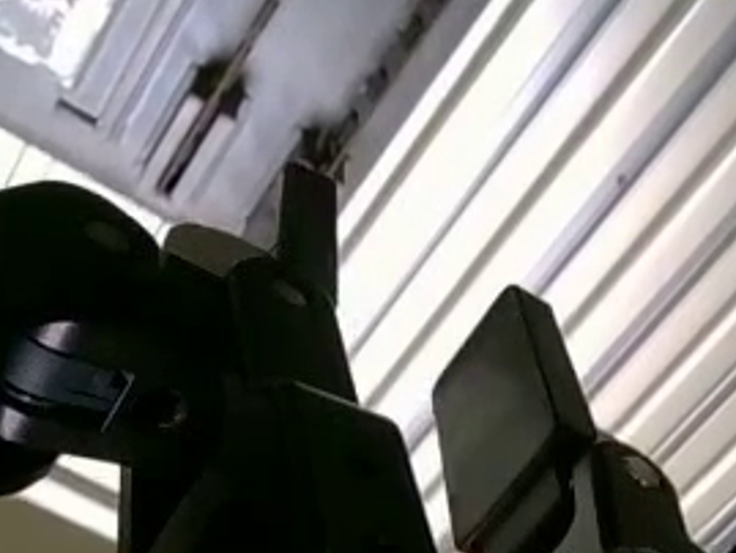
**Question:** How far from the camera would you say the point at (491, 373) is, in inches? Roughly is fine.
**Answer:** Estimated at 6 inches.

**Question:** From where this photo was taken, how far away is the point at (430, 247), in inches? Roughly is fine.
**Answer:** Its depth is about 14 inches.

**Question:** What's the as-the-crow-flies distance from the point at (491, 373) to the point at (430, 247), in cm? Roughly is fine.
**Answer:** The distance is about 21 centimetres.

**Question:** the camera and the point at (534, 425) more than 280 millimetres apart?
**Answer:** No.

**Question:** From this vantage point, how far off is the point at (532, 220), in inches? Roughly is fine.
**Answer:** The point at (532, 220) sits about 14 inches away.

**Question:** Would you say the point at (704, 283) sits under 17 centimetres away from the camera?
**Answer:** No.

